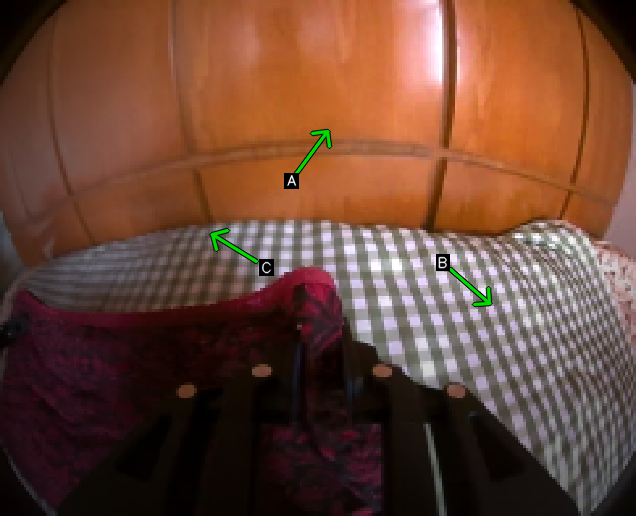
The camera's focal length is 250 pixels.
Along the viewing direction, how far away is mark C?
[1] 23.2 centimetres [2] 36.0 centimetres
2
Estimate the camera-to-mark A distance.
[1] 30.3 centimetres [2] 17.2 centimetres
1
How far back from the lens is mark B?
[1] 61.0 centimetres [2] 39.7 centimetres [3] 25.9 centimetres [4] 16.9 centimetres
3
